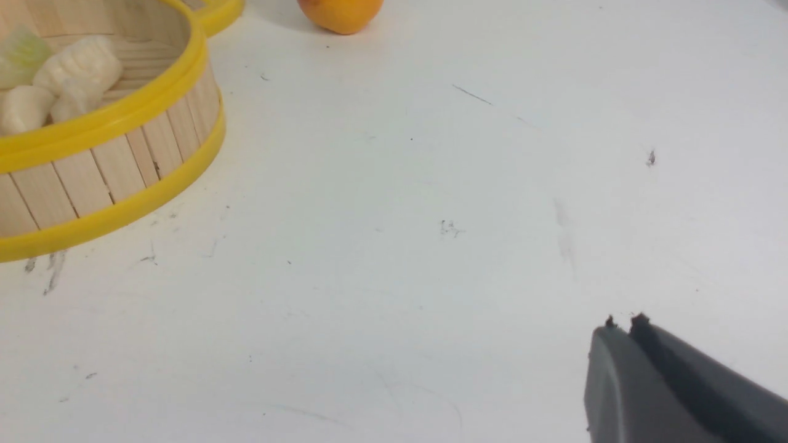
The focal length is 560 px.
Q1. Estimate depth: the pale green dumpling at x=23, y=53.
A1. 36.4 cm

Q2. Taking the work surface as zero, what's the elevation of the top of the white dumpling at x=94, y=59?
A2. 5.5 cm

